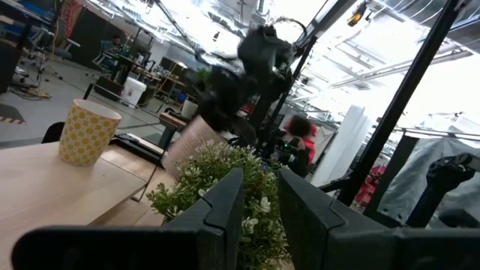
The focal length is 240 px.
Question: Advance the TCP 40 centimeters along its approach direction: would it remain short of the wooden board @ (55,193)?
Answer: No

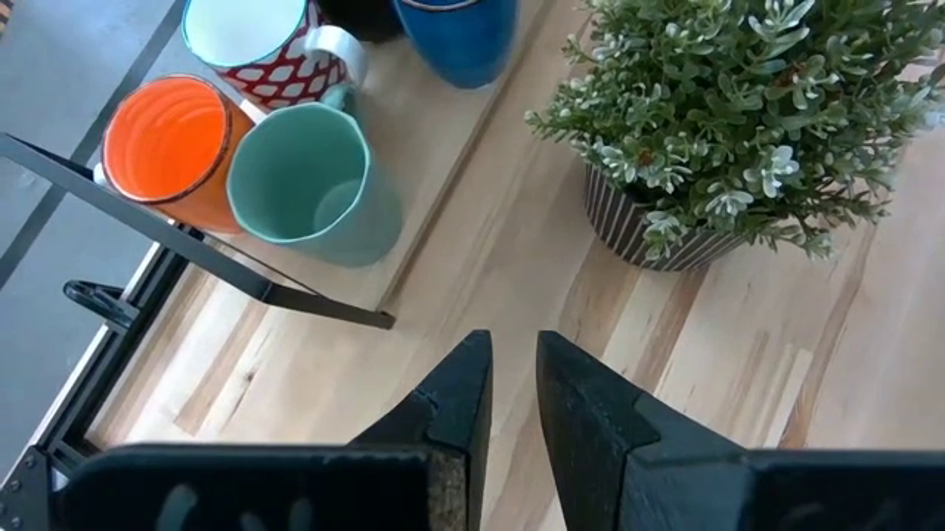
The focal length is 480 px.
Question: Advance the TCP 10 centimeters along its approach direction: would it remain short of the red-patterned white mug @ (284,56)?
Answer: Yes

